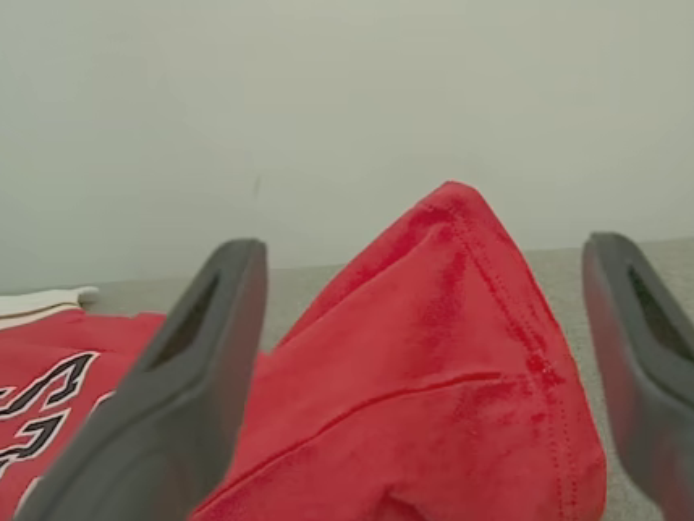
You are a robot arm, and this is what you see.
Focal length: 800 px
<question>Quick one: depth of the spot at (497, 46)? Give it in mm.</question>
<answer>Maybe 601 mm.</answer>
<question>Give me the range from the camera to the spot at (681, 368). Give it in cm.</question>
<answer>Approximately 8.3 cm.</answer>
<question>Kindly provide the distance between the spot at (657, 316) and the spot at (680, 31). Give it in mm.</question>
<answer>~561 mm</answer>
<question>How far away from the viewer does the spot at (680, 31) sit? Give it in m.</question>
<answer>That's 0.575 m.</answer>
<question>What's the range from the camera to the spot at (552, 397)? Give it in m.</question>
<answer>Roughly 0.253 m.</answer>
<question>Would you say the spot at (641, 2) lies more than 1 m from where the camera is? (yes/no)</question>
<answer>no</answer>
